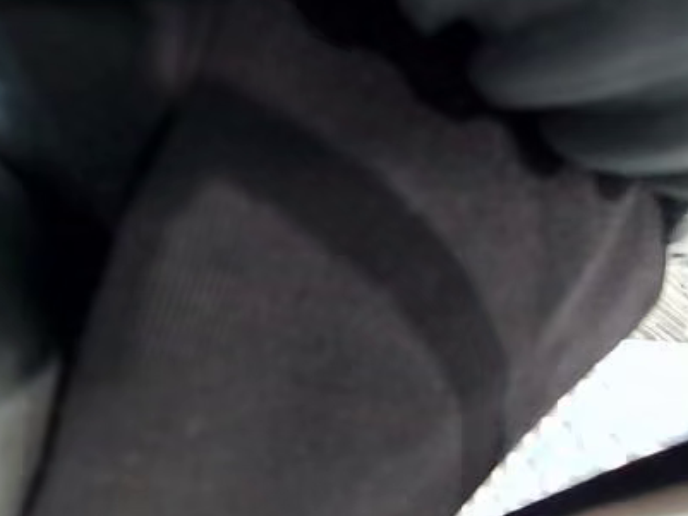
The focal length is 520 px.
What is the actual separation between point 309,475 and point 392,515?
0.68 inches

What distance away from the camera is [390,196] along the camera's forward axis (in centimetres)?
6.4

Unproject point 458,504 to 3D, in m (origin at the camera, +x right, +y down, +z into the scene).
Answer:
(0.019, 0.041, 0.086)

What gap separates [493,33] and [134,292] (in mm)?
53

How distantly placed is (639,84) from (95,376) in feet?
0.244

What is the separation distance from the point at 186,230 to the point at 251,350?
1.7 centimetres

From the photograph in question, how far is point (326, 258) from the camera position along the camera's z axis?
64 millimetres

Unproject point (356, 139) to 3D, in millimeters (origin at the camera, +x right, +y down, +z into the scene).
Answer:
(1, -14, 63)

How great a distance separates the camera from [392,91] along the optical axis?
0.206ft

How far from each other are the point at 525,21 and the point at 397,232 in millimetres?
30

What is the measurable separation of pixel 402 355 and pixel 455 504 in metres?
0.033

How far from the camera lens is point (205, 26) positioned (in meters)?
0.061

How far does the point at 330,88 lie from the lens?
2.42 inches

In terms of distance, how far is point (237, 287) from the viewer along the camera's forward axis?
63 millimetres

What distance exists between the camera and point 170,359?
0.063m

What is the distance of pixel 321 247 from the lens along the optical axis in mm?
64

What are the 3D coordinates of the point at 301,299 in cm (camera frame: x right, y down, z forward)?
(-0.5, 0.5, 6.5)

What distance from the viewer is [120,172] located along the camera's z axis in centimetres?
6.5
